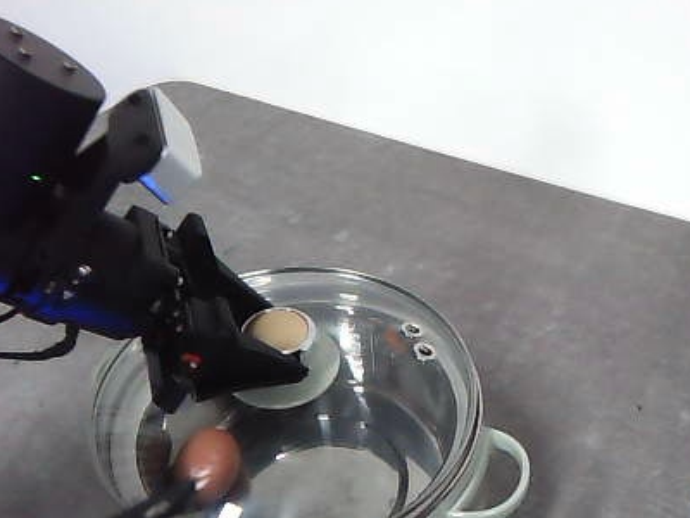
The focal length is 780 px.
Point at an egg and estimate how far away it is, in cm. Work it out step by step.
Location: (207, 460)
Edges: (187, 442), (232, 484)
Size in pixels = sqrt((232 - 187)^2 + (484 - 442)^2) = 62 px
True size ≈ 4.3 cm
Depth = focal length * true size / size in pixels = 780 * 4.3 / 62 = 54.1 cm
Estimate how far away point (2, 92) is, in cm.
32.2
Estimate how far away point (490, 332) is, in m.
0.74
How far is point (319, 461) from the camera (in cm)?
59.7
